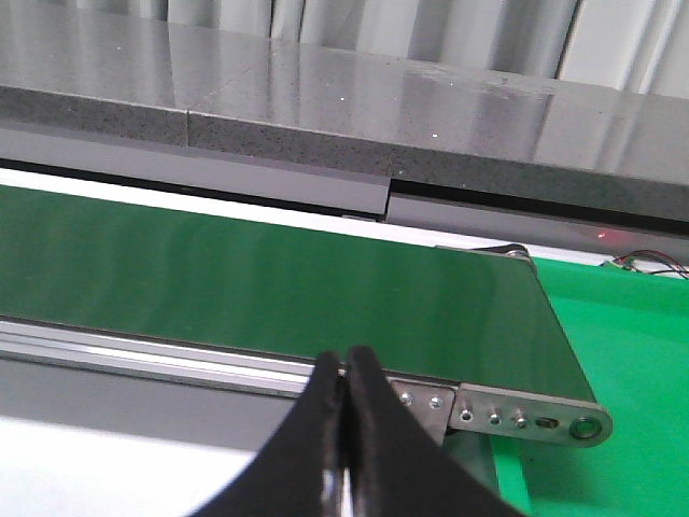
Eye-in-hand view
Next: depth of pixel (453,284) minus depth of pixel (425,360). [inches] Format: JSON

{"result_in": 2.9}

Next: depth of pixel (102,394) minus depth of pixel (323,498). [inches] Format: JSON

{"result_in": 10.6}

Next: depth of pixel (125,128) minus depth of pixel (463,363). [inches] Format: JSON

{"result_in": 10.9}

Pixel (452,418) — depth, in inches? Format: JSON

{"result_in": 11.0}

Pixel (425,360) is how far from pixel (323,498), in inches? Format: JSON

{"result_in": 9.2}

